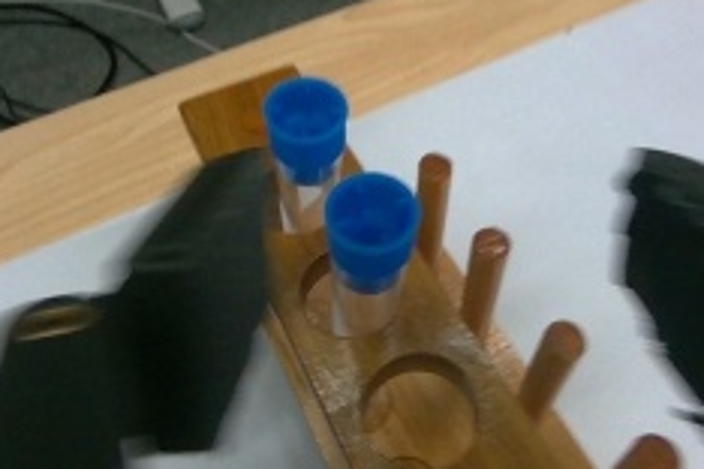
[request] check: width of the blue-capped test tube @ (371, 205) < 30 mm?
A: Yes B: No
[reply] A
[request] What's the range from the camera to the blue-capped test tube @ (371, 205)?
A: 496 mm B: 113 mm C: 237 mm D: 54 mm
[reply] B
